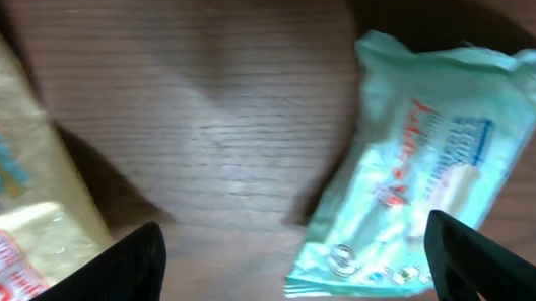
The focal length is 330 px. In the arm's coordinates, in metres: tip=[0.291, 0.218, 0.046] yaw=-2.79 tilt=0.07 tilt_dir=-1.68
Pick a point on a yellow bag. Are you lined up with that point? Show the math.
Yellow bag: at (5, 199)
Going straight down, the gripper lands at: (282, 157)
Error right in the picture ≈ -0.100 m
Error up in the picture ≈ 0.000 m
Picture right, in the arm's axes = (cos(yaw), sin(yaw)) = (cos(-2.79), sin(-2.79)) = (-0.939, -0.344)
Picture up, in the arm's axes = (-sin(yaw), cos(yaw)) = (0.344, -0.939)
Move = error right × picture right + error up × picture up = -0.100 × (-0.939, -0.344) + 0.000 × (0.344, -0.939) = (0.094, 0.034) m
Goal = tip + move = (0.291, 0.218) + (0.094, 0.034) = (0.385, 0.252) m
Distance to move = √(0.094² + 0.034²) = 0.100 m
Lined up (within 0.02 m)? 0.100 ≥ 0.02, so no
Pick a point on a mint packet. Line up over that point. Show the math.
Mint packet: at (442, 167)
Going straight down, the gripper lands at: (282, 157)
Error right in the picture ≈ 0.055 m
Error up in the picture ≈ 0.012 m, ignoring height (the point only appears below the landing spot because of the viewpoint)
Picture right, in the arm's axes = (cos(yaw), sin(yaw)) = (cos(-2.79), sin(-2.79)) = (-0.939, -0.344)
Picture up, in the arm's axes = (-sin(yaw), cos(yaw)) = (0.344, -0.939)
Move = error right × picture right + error up × picture up = 0.055 × (-0.939, -0.344) + 0.012 × (0.344, -0.939) = (-0.048, -0.030) m
Goal = tip + move = (0.291, 0.218) + (-0.048, -0.030) = (0.243, 0.188) m
Distance to move = √((-0.048)² + (-0.030)²) = 0.057 m
Already lined up (within 0.02 m)? 0.057 ≥ 0.02, so no
